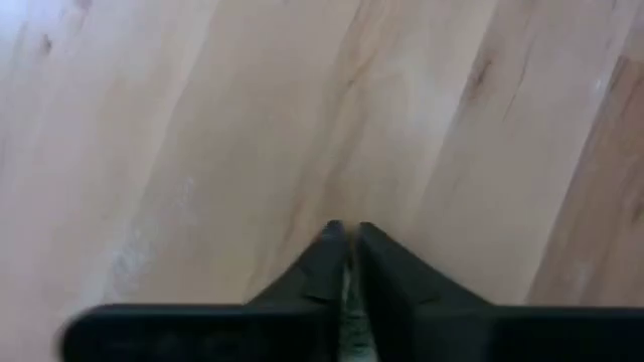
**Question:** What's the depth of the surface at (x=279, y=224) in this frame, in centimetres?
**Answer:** 9.8 centimetres.

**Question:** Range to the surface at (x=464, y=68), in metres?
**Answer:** 0.099 metres.

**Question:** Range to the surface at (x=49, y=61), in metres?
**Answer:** 0.099 metres.

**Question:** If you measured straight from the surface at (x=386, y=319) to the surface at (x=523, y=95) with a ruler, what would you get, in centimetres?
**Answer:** 7.8 centimetres.

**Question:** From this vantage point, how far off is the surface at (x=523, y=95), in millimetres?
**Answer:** 99 millimetres.

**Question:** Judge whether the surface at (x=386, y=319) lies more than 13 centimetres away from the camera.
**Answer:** No.

